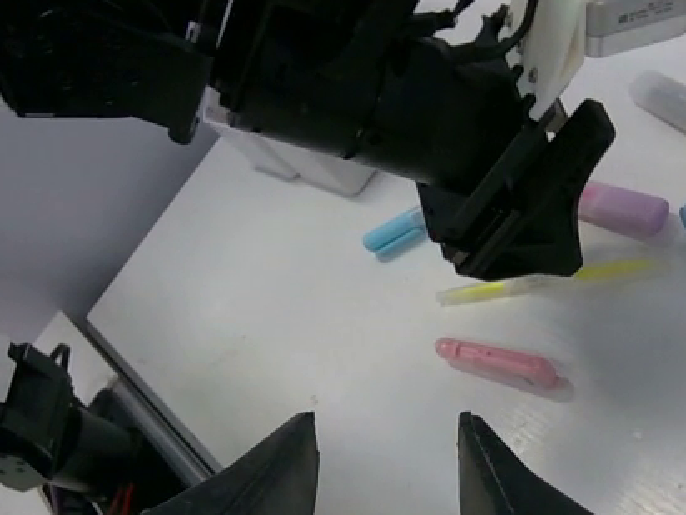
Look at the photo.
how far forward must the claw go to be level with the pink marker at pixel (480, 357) 174 millimeters
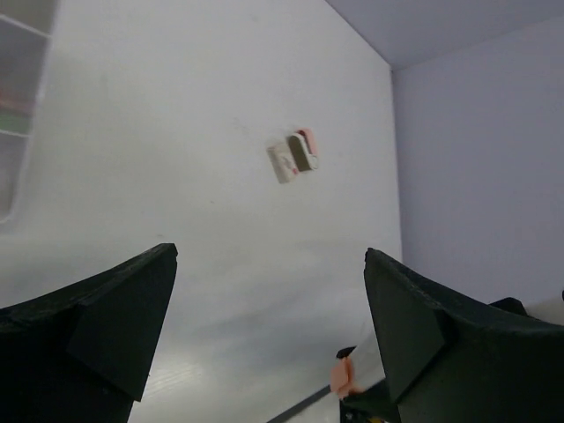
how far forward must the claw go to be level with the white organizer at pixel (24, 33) 99 millimeters
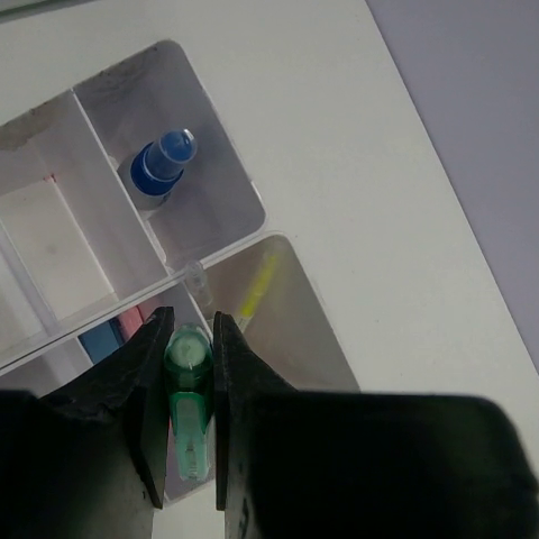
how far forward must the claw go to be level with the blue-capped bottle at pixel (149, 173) 83 millimeters
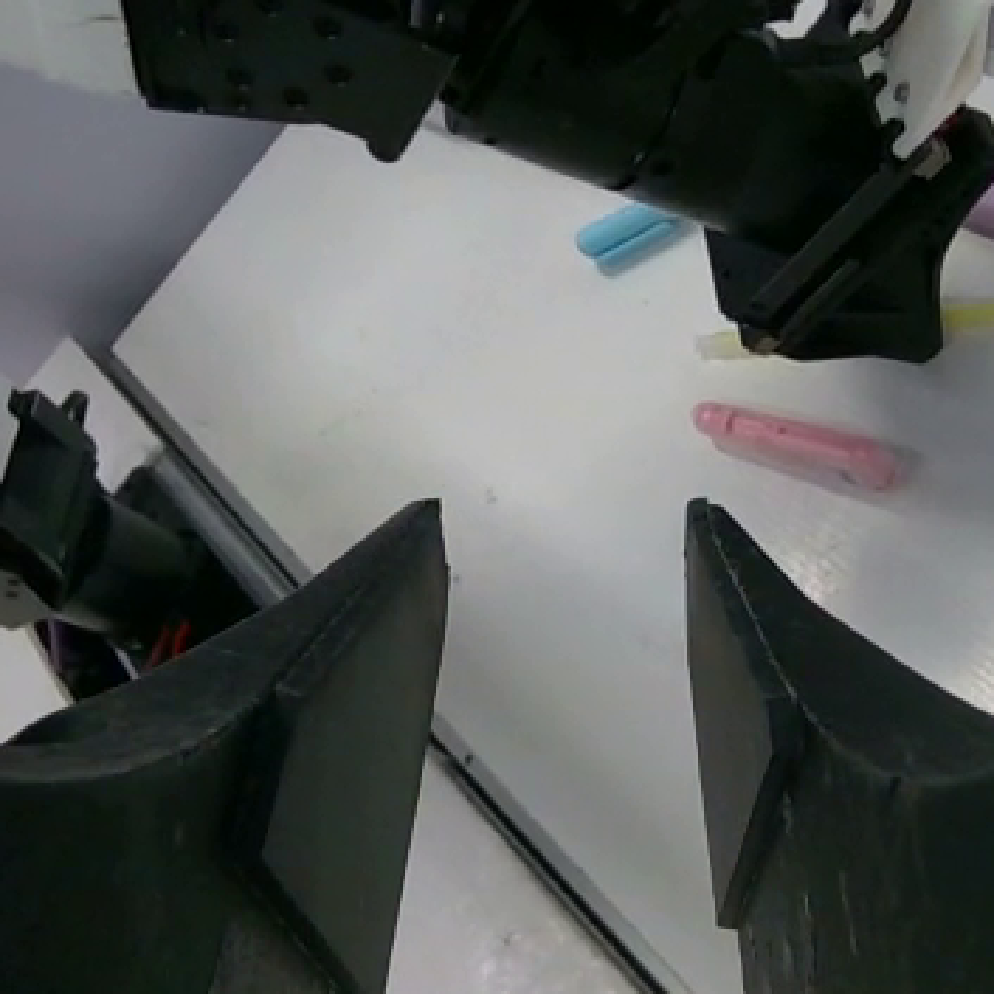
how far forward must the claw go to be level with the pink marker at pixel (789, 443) 169 millimeters
